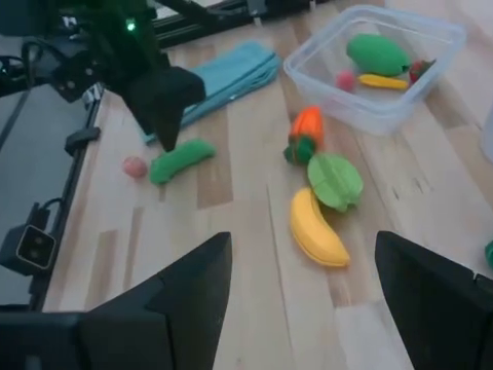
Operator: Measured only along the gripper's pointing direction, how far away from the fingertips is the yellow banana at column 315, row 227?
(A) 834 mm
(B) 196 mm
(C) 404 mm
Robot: B
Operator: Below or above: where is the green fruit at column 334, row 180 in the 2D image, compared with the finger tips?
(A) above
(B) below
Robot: A
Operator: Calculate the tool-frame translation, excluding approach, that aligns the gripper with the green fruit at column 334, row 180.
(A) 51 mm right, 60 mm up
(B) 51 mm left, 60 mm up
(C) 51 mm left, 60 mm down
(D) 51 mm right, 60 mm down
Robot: D
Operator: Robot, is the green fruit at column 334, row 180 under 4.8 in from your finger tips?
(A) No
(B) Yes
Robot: A
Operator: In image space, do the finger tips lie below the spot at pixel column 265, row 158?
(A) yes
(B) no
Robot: A
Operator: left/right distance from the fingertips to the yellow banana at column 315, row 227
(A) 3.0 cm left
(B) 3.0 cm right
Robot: B
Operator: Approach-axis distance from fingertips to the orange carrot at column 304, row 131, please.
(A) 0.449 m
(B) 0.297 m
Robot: B
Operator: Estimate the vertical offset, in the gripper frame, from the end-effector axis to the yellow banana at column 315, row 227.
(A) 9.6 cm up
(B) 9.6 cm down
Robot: B
